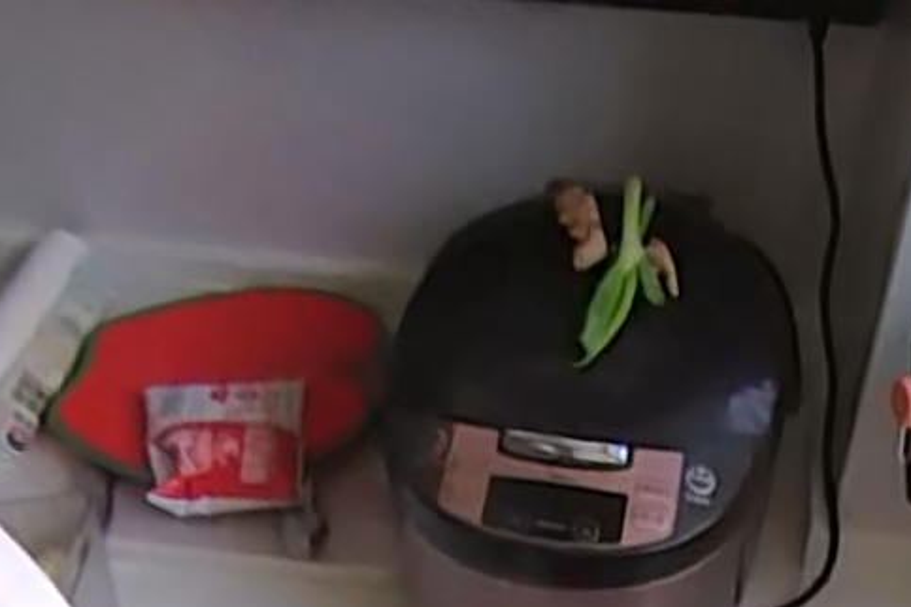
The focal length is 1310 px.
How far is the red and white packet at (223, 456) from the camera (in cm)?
99.6
